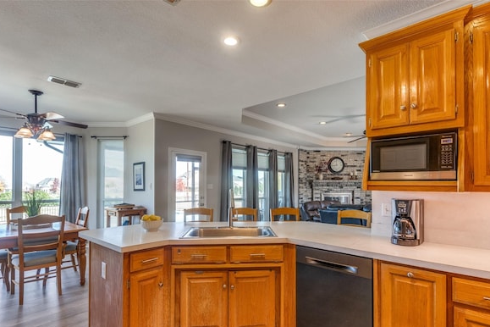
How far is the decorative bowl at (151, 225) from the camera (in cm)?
245.3
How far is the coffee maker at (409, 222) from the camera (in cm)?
201.8
